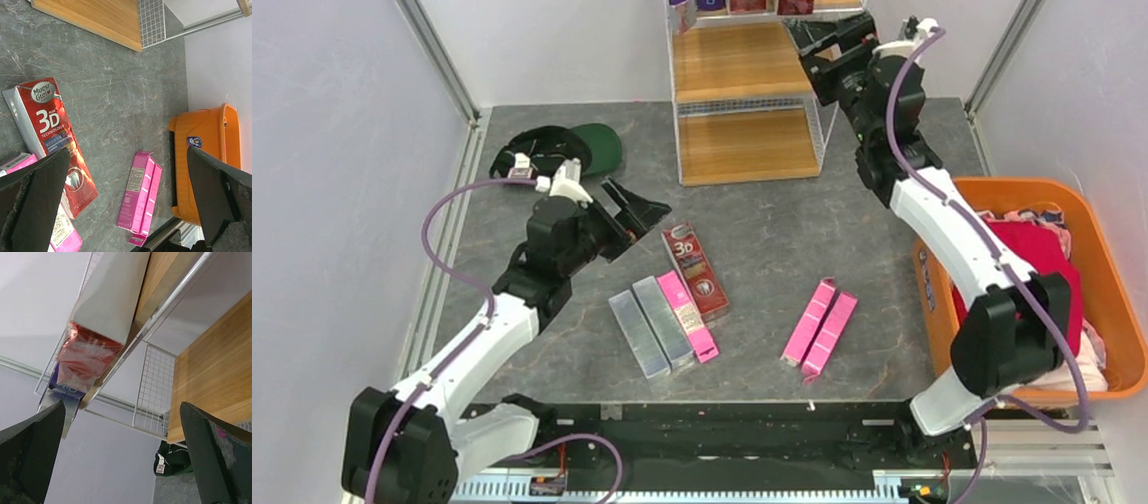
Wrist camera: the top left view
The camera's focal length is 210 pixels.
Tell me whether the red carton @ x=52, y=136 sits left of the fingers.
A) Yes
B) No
A) Yes
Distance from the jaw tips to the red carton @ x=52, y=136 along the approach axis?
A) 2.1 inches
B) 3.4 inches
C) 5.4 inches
B) 3.4 inches
